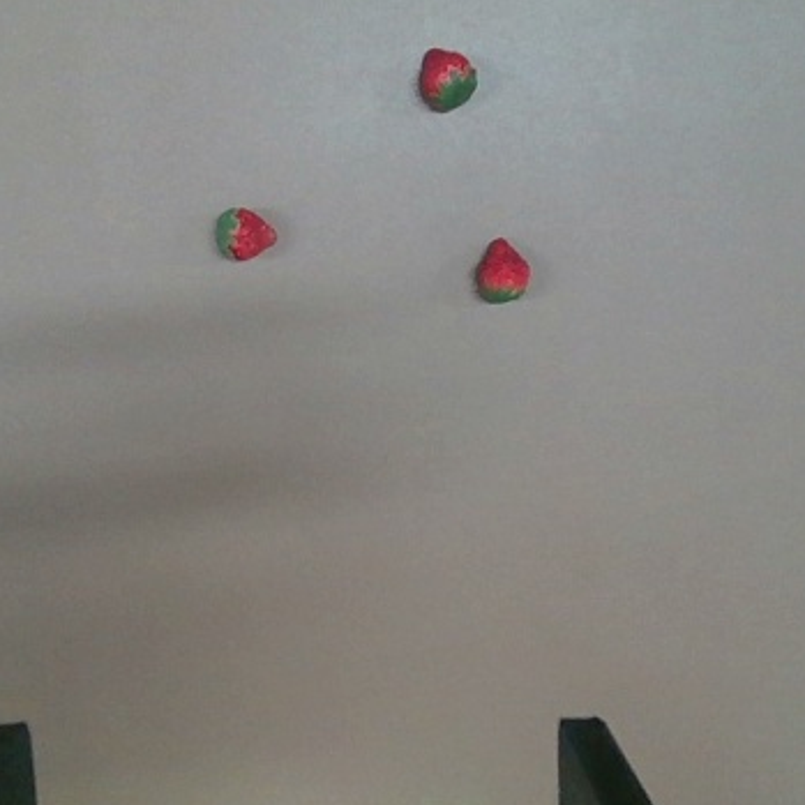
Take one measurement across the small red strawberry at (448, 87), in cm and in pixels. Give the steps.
Real size ≈ 3.2 cm
Edge pixels: (448, 51), (448, 109)
Apparent size = 109 − 51 = 58 px
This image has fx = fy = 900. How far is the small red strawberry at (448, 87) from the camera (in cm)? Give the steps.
Distance = focal length × real size / apparent size = 900 × 3.2 / 58 = 49.7 cm
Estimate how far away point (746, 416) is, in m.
0.602
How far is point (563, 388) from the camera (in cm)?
59.5
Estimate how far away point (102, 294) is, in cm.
57.4
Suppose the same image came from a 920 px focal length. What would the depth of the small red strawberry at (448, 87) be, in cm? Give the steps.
Distance = focal length × real size / apparent size = 920 × 3.2 / 58 = 50.8 cm
